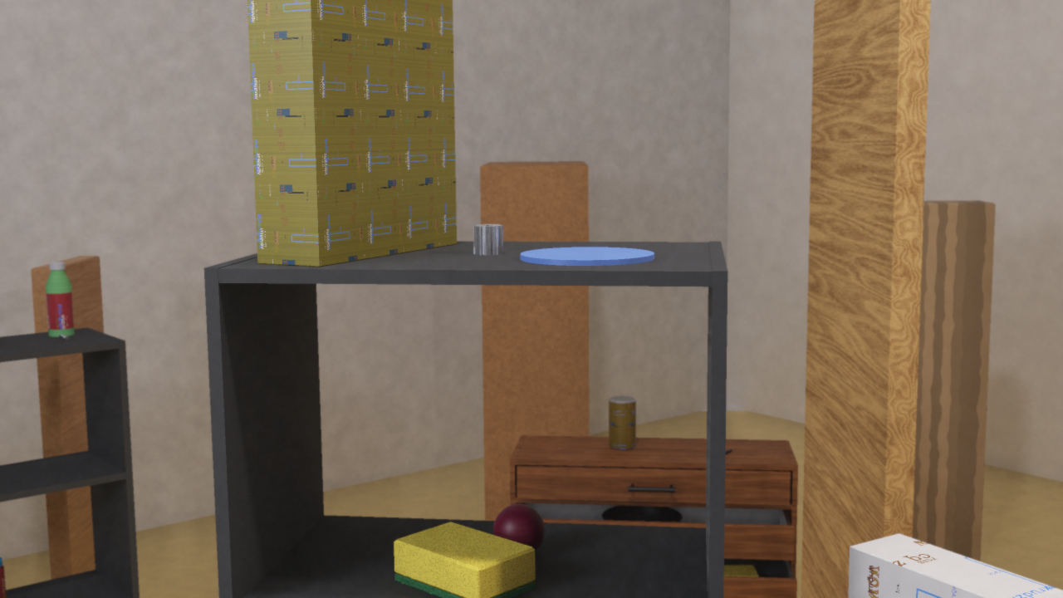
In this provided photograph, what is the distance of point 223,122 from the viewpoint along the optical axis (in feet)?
12.82

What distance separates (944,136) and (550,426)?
6.373ft

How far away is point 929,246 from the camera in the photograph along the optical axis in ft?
10.84

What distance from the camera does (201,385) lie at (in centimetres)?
395.0

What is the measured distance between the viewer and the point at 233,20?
3.89m

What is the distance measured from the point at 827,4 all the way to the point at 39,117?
7.867 ft

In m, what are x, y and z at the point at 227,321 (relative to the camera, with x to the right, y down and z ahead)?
(-0.220, 0.016, 0.880)

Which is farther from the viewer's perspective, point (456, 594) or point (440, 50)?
point (440, 50)

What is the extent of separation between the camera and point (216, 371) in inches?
34.37

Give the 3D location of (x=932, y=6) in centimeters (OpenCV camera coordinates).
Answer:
(149.8, -109.4, 454.3)

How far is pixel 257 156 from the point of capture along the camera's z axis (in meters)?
0.88

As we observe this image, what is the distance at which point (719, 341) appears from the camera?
822 millimetres

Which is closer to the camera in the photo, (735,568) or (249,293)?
(249,293)

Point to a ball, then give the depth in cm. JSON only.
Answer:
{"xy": [520, 525], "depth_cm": 98.2}

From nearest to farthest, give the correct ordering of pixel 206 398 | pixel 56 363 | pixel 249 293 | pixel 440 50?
pixel 249 293 < pixel 440 50 < pixel 56 363 < pixel 206 398

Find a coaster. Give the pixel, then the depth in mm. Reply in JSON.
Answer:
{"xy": [587, 256], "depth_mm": 886}

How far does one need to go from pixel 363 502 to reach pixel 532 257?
3.40m

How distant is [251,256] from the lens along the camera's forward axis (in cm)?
94.5

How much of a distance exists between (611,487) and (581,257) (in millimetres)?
2029
